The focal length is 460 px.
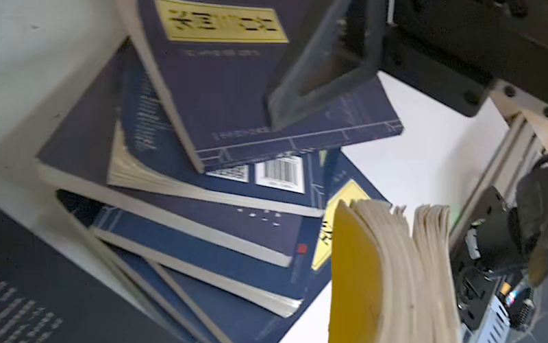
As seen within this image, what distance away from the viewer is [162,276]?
32.0 centimetres

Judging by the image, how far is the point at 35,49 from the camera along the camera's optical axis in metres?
0.371

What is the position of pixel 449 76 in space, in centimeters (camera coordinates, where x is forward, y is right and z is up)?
(21.3, 8.4, 4.4)

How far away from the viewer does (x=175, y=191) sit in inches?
11.98

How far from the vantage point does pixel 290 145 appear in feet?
1.105

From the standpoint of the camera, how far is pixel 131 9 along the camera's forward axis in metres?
0.341

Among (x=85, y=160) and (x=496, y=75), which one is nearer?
(x=496, y=75)

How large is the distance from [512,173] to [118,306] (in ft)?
1.739

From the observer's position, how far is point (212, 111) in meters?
0.323

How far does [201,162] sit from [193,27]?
9.8 centimetres

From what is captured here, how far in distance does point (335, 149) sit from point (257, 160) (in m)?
0.092

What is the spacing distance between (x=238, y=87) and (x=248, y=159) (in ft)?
0.169

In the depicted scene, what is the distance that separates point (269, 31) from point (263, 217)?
5.55 inches

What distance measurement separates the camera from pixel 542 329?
0.503 meters

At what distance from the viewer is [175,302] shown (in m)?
0.318

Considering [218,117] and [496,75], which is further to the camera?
[218,117]

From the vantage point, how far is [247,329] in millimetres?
316

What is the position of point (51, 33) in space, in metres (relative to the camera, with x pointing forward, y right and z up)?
(0.382, -0.140, 0.085)

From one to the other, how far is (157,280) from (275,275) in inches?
2.79

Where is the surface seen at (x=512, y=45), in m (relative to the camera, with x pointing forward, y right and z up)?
(0.185, 0.102, 0.053)
